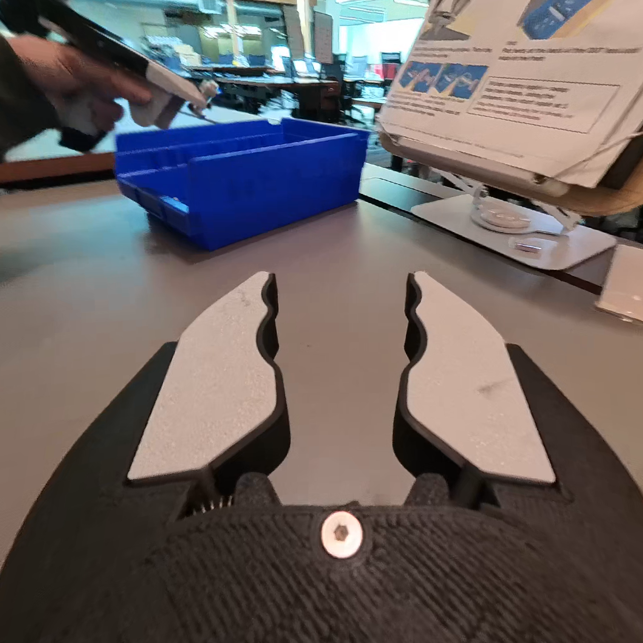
Prompt: Estimate, in the real 3D scene, the distance from pixel (372, 410) to pixel (403, 252). Use a full sentence.
Response: Taking depth into account, pixel (372, 410) and pixel (403, 252) are 229 millimetres apart.

Prompt: Pixel (576, 98) and pixel (403, 252): which is further from the camera? Use a full sentence.
Response: Seen from the camera, of pixel (576, 98) and pixel (403, 252) the further one is pixel (403, 252).

Prompt: Please estimate how far pixel (399, 640) lies from pixel (554, 4). Use a full sentence.
Response: The estimated distance from pixel (554, 4) to pixel (399, 640) is 454 millimetres.

Prompt: From pixel (550, 135), how far is pixel (576, 98)? Use a full sentence.
Response: Pixel (550, 135) and pixel (576, 98) sit about 33 millimetres from each other.

Prompt: Can you tell me which is farther away, pixel (554, 4) or pixel (372, 410)? Use a full sentence.
Response: Comparing pixel (554, 4) with pixel (372, 410), the object at greater depth is pixel (554, 4).

Prompt: Say whether pixel (491, 115) sits closer to the lens than pixel (550, 135) does. Yes or no?
Response: no

Prompt: Estimate how far from the lens pixel (399, 640) is. Use a full sentence.
Response: In this image, the depth of pixel (399, 640) is roughly 43 millimetres.

